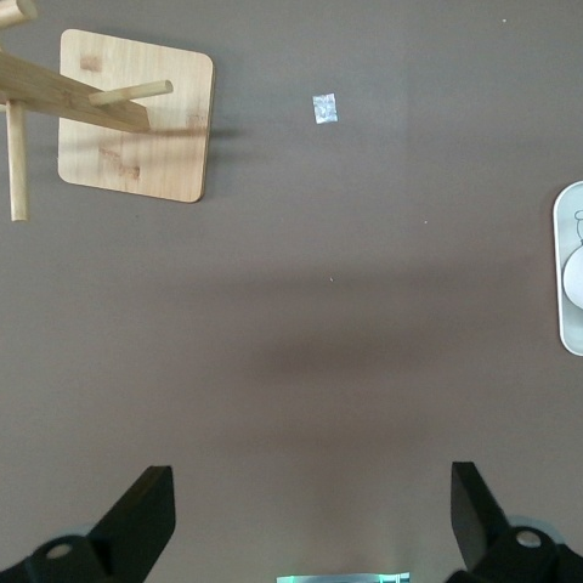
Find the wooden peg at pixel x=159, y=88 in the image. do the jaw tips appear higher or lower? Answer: In the image, the jaw tips appear lower than the wooden peg at pixel x=159, y=88.
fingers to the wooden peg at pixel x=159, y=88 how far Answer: Straight-line range from the fingertips to the wooden peg at pixel x=159, y=88: 33.2 centimetres.
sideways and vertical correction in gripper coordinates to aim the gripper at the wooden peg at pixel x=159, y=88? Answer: Aligning the claw with the wooden peg at pixel x=159, y=88 in the gripper's frame takes 13.5 centimetres left and 20.7 centimetres up.
